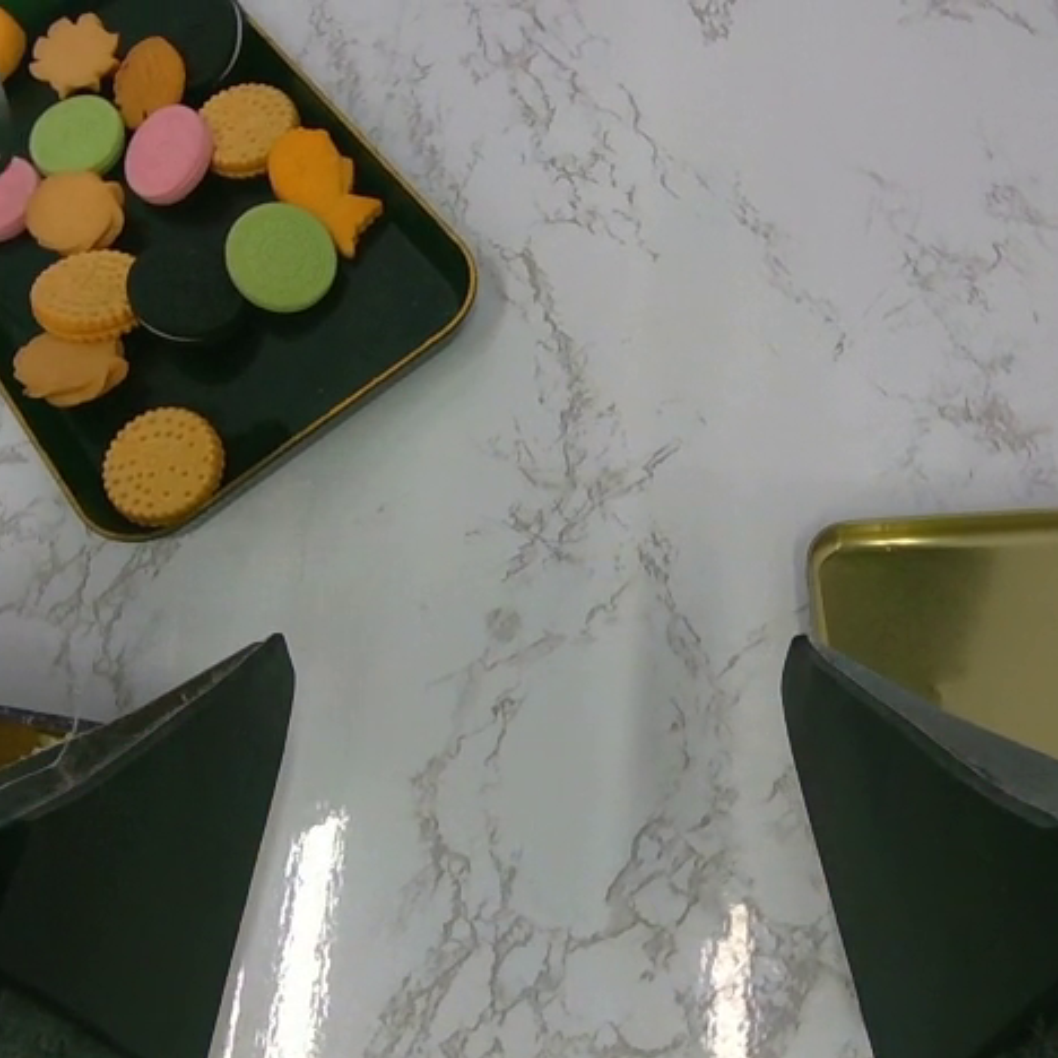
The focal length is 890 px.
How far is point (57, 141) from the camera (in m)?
0.401
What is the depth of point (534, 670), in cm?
32.1
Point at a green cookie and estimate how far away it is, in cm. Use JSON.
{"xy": [279, 243], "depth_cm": 36.0}
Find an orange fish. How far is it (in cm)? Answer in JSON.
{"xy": [313, 175], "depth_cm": 37.5}
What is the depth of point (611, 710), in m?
0.314
